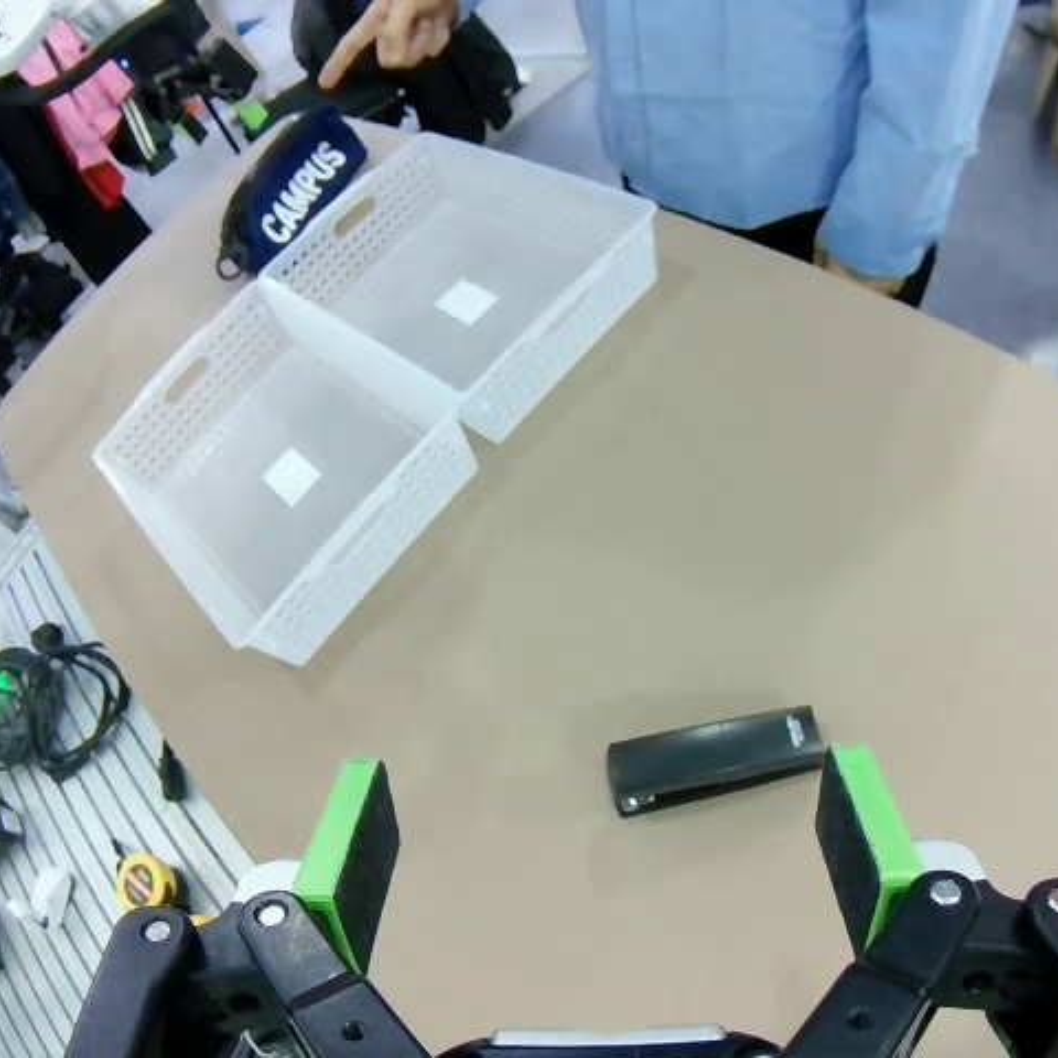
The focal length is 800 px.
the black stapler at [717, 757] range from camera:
403 millimeters
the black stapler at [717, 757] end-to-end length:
114 millimeters
